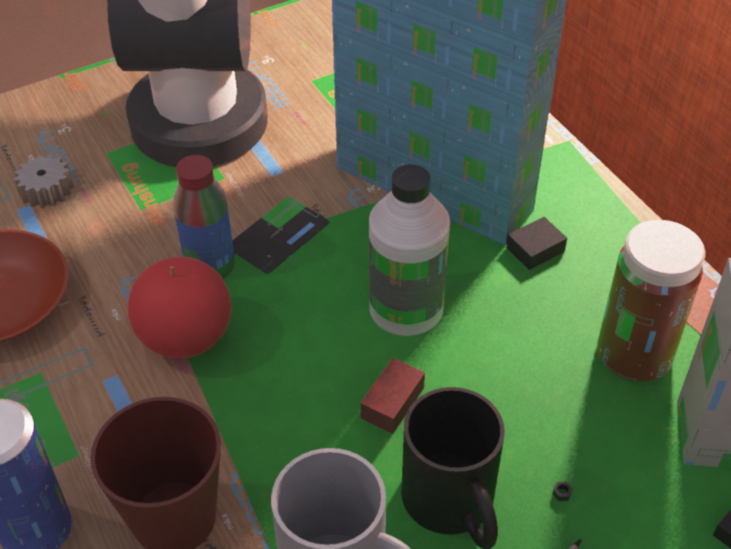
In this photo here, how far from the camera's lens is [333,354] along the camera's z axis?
0.917m

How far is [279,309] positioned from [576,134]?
0.704 m

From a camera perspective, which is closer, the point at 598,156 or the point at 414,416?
the point at 414,416

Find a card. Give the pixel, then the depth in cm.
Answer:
(278,234), 100.9 cm

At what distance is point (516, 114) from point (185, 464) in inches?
15.03

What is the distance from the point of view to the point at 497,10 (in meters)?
0.831

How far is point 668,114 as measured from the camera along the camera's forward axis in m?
1.313

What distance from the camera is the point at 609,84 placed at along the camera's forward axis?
1397 millimetres

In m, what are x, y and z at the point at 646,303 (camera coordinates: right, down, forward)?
(0.212, 0.022, 0.821)

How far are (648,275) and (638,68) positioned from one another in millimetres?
597

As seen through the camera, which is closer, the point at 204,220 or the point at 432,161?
the point at 204,220

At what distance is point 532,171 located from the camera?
973 mm

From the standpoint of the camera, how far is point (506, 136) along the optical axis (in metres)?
0.910

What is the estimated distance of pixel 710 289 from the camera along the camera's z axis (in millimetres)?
962

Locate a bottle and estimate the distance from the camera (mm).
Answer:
[407, 254], 855 mm

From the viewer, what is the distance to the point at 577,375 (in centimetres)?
90.1

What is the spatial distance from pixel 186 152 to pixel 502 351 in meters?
0.366

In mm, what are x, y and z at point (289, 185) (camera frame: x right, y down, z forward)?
(-74, -86, 1056)
